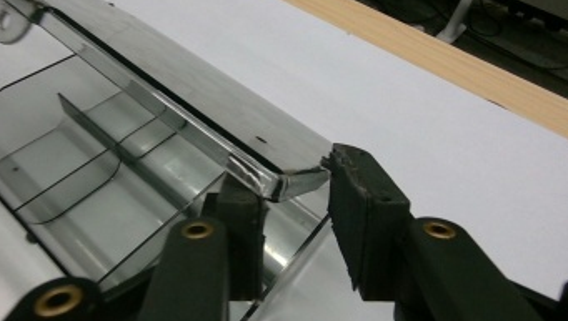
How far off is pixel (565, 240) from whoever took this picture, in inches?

Approx. 9.3 inches.

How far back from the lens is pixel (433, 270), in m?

Approx. 0.061 metres.

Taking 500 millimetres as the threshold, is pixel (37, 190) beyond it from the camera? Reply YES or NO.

NO.

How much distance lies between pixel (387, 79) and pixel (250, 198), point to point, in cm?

Approx. 26.3 centimetres.

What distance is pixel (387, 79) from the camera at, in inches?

Approx. 12.3 inches.

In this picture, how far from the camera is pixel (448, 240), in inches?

Approx. 2.7 inches.

